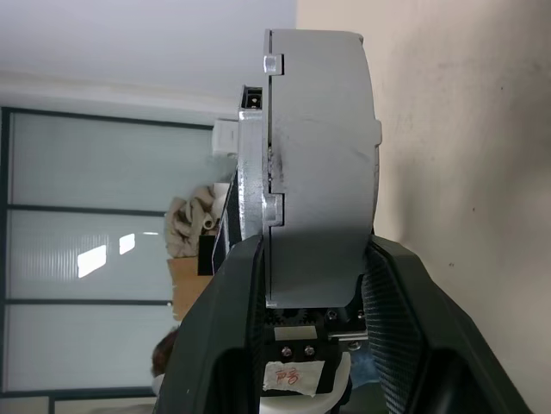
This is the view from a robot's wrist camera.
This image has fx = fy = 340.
1. What's the camera depth reading for the spot at [352, 187]?
3.2 inches.
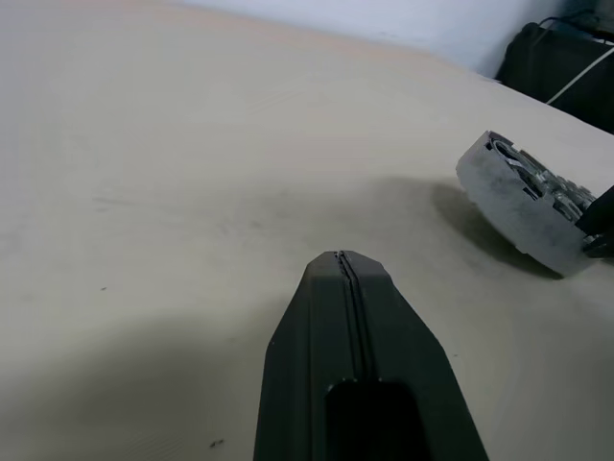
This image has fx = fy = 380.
2. What's the camera depth reading for the housing at [523, 201]?
7.2 inches.
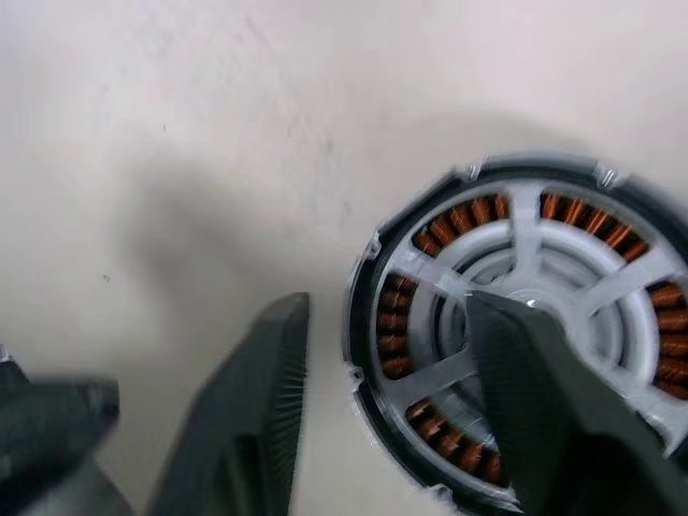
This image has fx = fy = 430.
3. What's the camera depth reading for the spot at [115, 160]?
6.9 inches.
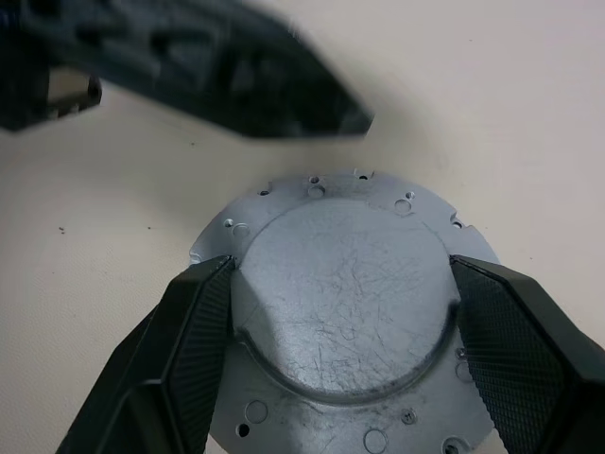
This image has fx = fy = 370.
4. What's the camera depth reading for the spot at [292, 138]?
4.2 inches.
